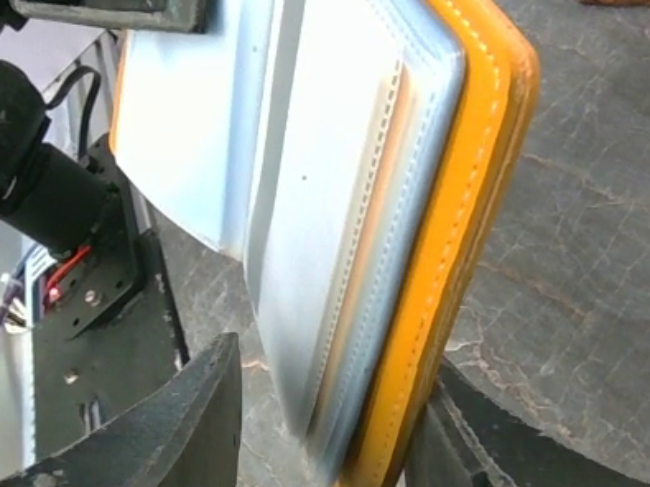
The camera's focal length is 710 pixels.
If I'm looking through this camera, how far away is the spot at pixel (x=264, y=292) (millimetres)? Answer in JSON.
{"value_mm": 158}
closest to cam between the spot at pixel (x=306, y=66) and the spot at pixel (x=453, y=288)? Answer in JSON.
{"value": "spot at pixel (x=453, y=288)"}
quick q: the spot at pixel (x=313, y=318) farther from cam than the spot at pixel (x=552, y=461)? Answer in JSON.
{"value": true}
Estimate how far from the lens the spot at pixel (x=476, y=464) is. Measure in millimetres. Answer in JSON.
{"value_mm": 79}
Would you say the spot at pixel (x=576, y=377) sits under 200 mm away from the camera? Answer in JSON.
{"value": false}
